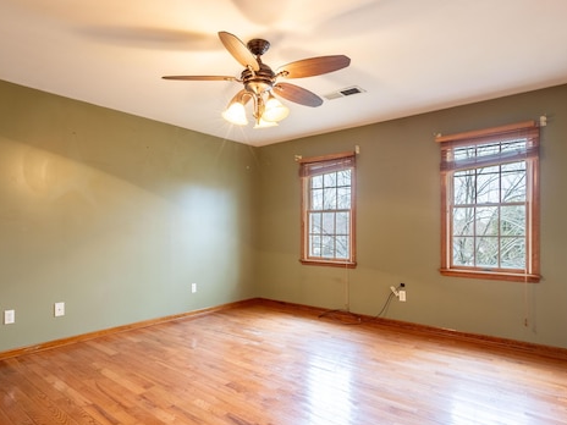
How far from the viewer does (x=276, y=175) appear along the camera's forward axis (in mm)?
5667

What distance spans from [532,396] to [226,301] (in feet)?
12.2

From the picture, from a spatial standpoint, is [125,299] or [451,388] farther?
[125,299]

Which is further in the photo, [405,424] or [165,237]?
[165,237]

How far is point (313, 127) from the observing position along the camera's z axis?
492cm

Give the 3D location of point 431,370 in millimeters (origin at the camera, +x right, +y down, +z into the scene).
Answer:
(1222, 1315, 3009)

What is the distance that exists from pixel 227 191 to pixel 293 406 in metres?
3.55

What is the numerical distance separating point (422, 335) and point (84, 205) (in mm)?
3948

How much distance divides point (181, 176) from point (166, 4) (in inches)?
107

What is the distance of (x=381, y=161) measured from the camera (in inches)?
182

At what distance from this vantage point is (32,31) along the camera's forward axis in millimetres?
2465

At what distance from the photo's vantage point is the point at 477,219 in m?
4.00

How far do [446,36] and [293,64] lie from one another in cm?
117

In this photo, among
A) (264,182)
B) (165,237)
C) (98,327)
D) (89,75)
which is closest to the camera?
(89,75)

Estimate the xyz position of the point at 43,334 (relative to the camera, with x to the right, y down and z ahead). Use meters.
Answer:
(-2.35, 1.19, 3.35)

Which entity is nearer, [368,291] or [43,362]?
[43,362]

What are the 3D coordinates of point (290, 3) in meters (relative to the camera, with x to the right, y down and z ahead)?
(0.03, -1.24, 2.23)

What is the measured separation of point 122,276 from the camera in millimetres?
4043

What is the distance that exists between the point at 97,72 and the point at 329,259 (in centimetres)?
354

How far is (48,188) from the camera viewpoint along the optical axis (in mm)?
3474

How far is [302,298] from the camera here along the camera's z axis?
5.28 m

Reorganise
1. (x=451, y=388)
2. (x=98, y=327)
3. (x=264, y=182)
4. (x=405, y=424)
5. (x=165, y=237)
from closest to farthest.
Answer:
(x=405, y=424), (x=451, y=388), (x=98, y=327), (x=165, y=237), (x=264, y=182)

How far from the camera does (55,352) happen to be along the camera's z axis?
3.27 m
